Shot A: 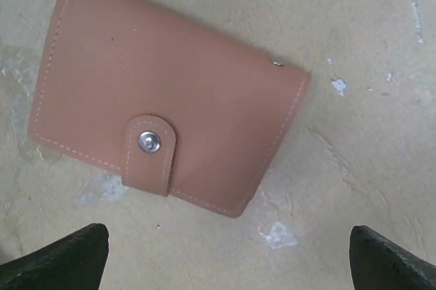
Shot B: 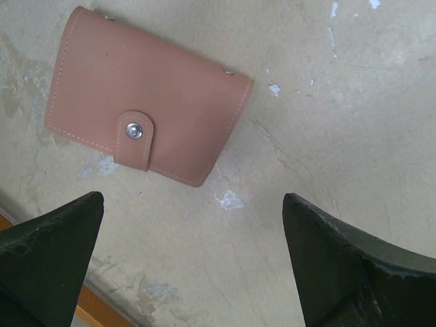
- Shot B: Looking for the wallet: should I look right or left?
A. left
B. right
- A
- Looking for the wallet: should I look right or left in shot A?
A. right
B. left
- B
